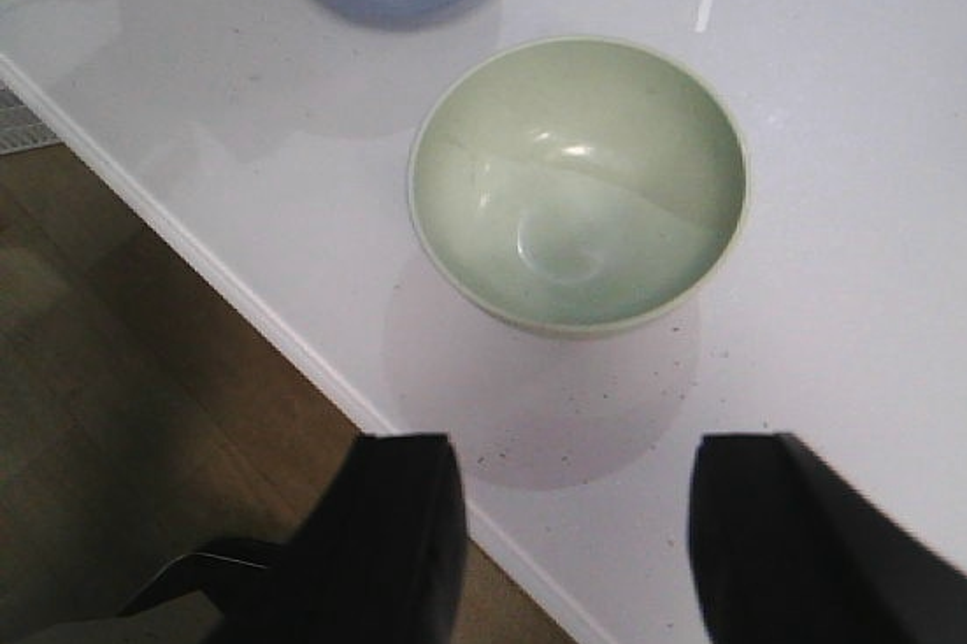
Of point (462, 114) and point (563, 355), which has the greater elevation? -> Point (462, 114).
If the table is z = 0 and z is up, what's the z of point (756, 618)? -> ~10.3 in.
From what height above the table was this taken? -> ~13.7 in.
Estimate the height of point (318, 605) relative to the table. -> ~10.3 in.
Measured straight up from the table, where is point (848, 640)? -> ~10.4 in.
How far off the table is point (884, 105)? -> ~0.0 in.
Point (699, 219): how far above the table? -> ~1.6 in.
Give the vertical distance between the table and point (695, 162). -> ~1.8 in.
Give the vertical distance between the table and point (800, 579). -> ~10.2 in.
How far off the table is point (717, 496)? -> ~9.7 in.
